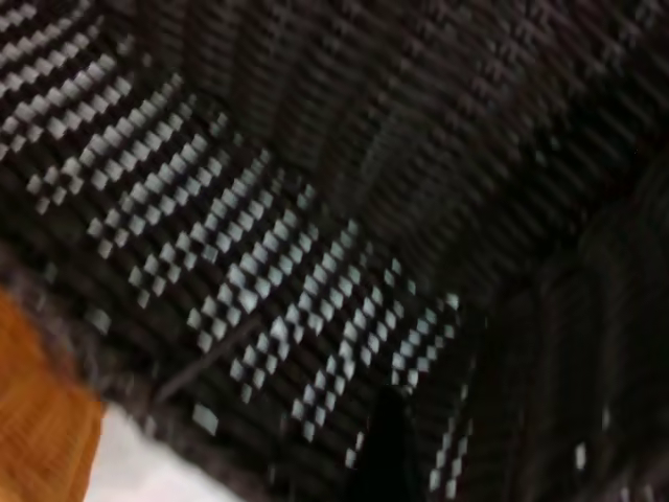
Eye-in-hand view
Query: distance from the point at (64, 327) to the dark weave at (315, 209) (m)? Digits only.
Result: 0.100
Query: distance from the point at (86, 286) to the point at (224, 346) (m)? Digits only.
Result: 0.045
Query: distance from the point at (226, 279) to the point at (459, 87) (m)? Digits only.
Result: 0.098
